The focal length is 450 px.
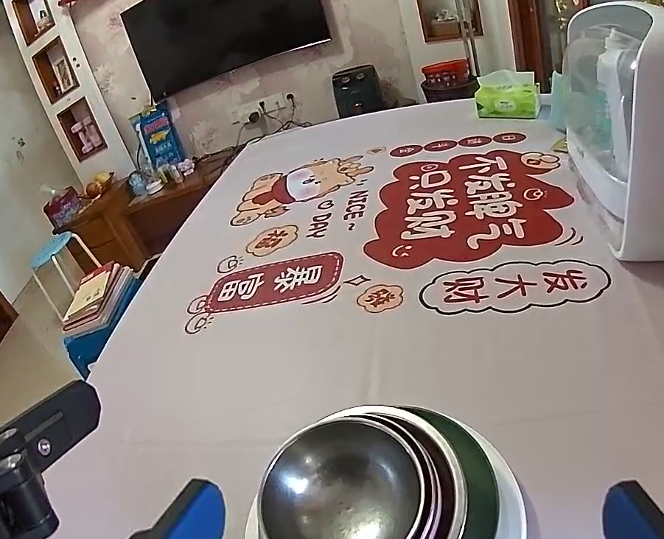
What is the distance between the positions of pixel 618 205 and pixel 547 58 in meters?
1.32

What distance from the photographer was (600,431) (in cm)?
30.9

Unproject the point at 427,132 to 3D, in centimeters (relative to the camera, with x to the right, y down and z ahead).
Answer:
(19.2, -30.1, 92.7)

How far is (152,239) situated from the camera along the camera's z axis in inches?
103.72

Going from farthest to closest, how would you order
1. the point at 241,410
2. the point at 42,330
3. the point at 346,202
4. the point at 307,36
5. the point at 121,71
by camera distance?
the point at 42,330, the point at 121,71, the point at 307,36, the point at 346,202, the point at 241,410

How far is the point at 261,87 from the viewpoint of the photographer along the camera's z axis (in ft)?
7.74

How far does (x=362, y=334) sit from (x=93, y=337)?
3.672 ft

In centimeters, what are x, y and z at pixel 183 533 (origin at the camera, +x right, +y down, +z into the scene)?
(-3.9, 6.1, 9.1)

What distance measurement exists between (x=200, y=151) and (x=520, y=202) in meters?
2.40

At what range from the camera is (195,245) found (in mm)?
824

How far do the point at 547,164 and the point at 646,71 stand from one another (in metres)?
0.39

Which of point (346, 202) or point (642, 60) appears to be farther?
point (346, 202)

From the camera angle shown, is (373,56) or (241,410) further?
(373,56)

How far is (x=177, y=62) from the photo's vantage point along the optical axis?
7.437ft

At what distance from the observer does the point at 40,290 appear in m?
3.15

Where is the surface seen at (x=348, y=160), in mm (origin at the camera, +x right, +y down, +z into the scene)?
(29, -223, 907)

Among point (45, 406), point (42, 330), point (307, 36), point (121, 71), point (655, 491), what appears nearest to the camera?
point (45, 406)

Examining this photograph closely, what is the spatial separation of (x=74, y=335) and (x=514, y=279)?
131.0 cm

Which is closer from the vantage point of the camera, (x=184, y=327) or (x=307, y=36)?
(x=184, y=327)

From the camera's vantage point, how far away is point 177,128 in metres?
2.59

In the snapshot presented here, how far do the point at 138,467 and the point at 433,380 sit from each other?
344 millimetres

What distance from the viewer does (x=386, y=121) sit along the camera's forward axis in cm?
105.5

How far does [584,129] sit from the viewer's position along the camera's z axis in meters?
0.52
